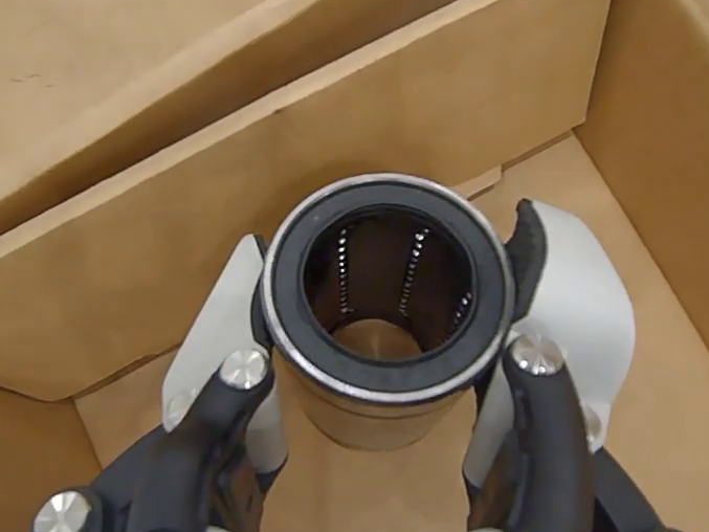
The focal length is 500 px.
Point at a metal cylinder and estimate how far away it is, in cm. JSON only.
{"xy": [388, 293], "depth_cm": 13.9}
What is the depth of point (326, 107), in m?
0.12
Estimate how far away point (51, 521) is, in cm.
7.0
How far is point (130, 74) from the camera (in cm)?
18.4
